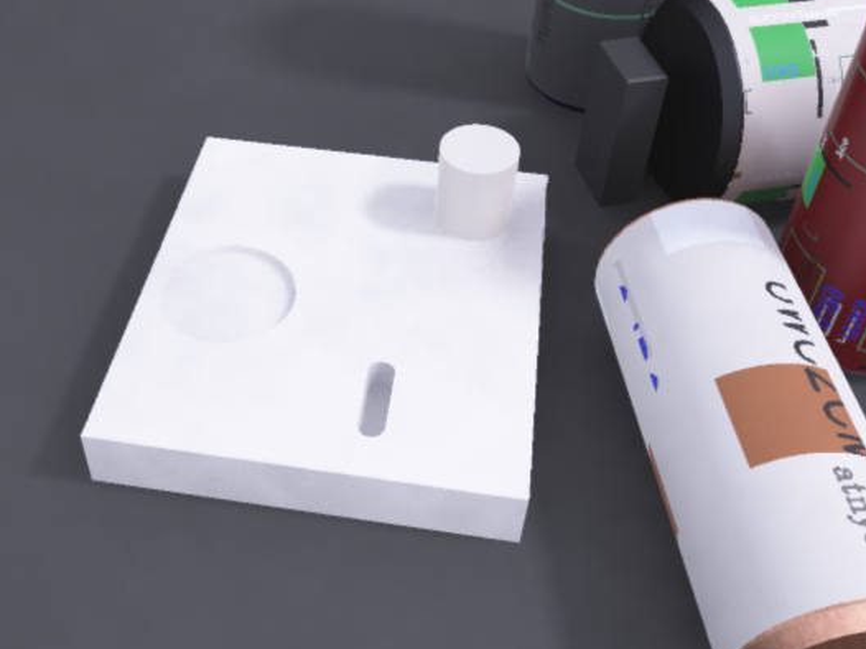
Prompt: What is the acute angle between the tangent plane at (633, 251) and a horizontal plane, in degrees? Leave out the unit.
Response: 52

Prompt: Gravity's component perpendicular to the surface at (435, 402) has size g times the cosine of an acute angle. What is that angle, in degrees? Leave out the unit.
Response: 0

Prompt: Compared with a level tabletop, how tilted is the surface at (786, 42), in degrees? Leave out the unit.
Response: 29

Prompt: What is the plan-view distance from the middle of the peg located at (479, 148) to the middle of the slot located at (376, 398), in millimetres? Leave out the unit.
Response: 83

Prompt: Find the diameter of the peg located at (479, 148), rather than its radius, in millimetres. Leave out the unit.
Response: 24

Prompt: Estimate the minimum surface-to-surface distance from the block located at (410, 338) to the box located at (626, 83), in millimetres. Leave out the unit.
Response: 23

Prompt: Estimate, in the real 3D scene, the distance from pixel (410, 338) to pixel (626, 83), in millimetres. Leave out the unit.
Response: 113

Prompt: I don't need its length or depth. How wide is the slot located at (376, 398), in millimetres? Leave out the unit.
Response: 8

